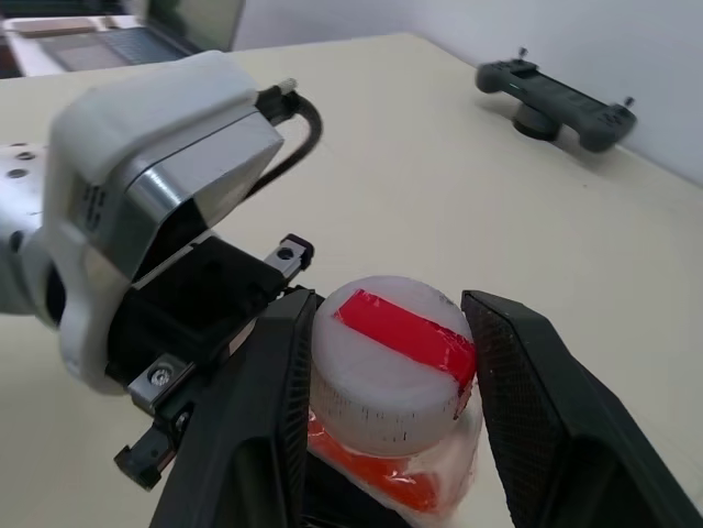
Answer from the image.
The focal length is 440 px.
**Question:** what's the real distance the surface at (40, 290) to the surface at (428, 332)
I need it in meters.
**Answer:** 0.124 m

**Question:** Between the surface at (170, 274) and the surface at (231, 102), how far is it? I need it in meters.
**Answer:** 0.061 m

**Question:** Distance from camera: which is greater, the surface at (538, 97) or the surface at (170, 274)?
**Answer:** the surface at (538, 97)

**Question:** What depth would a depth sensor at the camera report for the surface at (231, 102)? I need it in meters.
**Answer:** 0.099 m

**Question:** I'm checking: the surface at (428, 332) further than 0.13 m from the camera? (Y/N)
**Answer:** N

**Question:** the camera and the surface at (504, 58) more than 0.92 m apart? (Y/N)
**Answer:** N

